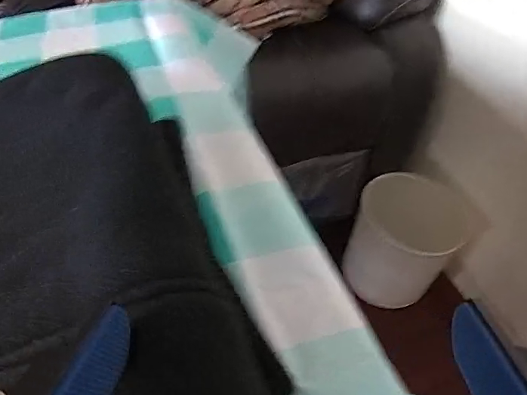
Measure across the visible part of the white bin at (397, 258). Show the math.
Physical span ≈ 32.3 cm
Edge pixels: (389, 308), (425, 178)
Span in the image = √((425 - 389)² + (308 - 178)²) = 135 px
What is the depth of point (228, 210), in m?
0.269
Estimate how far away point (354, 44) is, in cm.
88.1
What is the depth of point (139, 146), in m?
0.210
